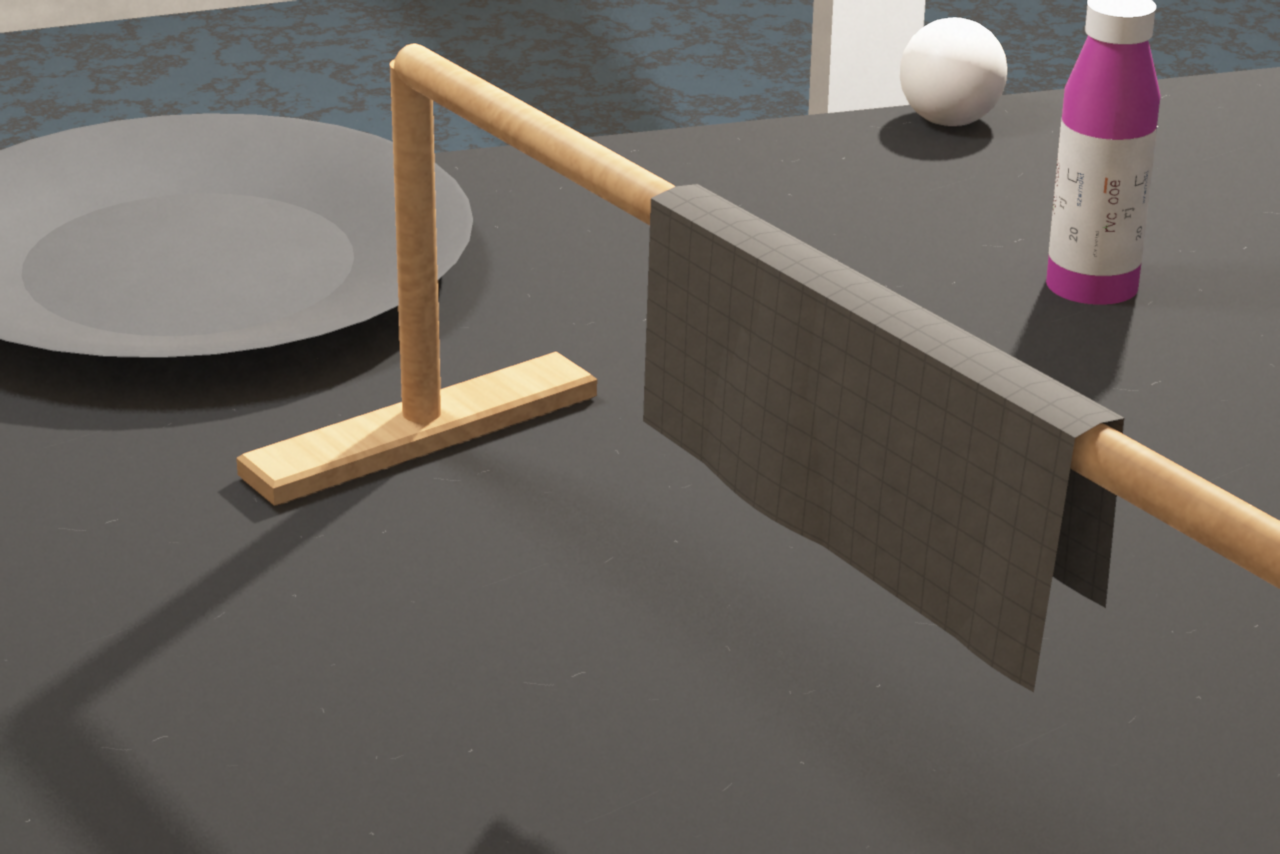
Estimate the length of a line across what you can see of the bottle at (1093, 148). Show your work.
Real span ≈ 4.2 cm
Endpoints: (1059, 145), (1153, 155)
Span in pixels = √((1153 − 1059)² + (155 − 145)²) = 95 px
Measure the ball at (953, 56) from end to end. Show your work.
Real span ≈ 5.6 cm
Endpoints: (953, 18), (953, 125)
Span in pixels = 125 − 18 = 107 px
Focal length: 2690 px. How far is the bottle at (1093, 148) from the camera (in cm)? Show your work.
Distance from the camera = focal length × real span ÷ span in pixels = 2690 × 4.2 ÷ 95 = 118.9 cm
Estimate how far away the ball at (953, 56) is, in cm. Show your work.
Distance from the camera = focal length × real span ÷ span in pixels = 2690 × 5.6 ÷ 107 = 140.8 cm
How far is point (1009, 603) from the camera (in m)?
0.82
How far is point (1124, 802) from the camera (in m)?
0.92
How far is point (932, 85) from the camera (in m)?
1.40
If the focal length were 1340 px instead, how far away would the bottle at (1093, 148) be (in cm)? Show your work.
Distance from the camera = focal length × real span ÷ span in pixels = 1340 × 4.2 ÷ 95 = 59.2 cm
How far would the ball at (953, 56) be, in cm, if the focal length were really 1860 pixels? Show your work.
Distance from the camera = focal length × real span ÷ span in pixels = 1860 × 5.6 ÷ 107 = 97.3 cm
